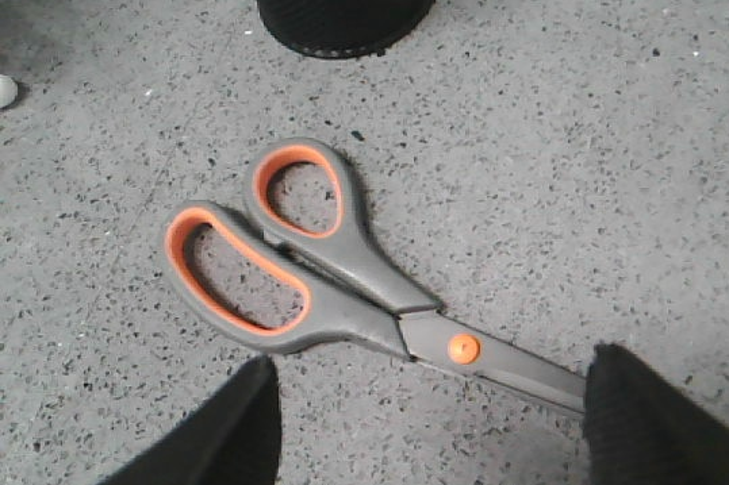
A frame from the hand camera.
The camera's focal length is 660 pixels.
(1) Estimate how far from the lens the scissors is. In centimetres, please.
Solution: Approximately 22.8 cm.
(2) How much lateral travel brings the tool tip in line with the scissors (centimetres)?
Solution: Left: 2.4 cm.
